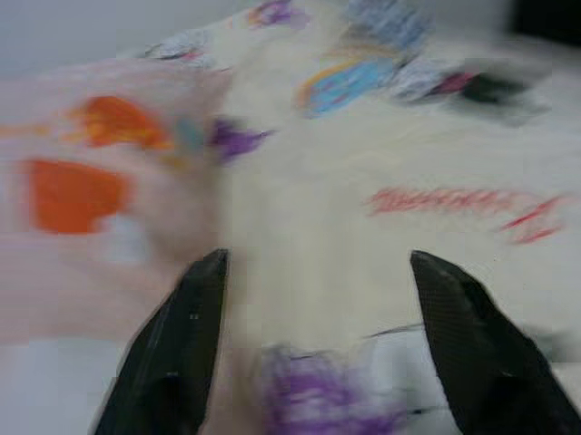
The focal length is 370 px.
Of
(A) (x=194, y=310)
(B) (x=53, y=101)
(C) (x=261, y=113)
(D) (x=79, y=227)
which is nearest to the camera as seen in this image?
(A) (x=194, y=310)

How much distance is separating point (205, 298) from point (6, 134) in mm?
268

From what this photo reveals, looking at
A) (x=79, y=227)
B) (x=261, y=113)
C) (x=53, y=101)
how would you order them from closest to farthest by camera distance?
(x=79, y=227) < (x=53, y=101) < (x=261, y=113)

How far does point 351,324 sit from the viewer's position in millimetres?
258

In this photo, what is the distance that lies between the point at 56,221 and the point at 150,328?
144 mm

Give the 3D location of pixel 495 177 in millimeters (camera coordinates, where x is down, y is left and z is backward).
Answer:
(-32, -182, -325)

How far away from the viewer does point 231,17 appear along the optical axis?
2.776 feet

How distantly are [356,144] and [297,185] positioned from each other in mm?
91

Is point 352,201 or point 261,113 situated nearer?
point 352,201

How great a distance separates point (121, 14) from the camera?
31.85 inches

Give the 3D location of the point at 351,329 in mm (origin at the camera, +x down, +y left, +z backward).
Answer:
(81, -42, -254)

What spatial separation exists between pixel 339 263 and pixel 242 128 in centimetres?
29.5

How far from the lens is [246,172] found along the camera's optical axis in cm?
44.7

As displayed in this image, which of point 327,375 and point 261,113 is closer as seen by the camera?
point 327,375

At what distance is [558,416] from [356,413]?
0.529 ft

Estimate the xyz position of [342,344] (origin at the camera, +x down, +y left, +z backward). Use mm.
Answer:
(89, -34, -245)

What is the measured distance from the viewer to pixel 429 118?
16.57 inches

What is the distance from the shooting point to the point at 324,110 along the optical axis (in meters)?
0.514

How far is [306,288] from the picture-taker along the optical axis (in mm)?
294

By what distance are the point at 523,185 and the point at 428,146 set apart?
104 mm

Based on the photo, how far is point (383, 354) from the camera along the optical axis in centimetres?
23.1

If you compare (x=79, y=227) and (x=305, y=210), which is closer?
(x=79, y=227)

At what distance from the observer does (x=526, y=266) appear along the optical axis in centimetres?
25.5
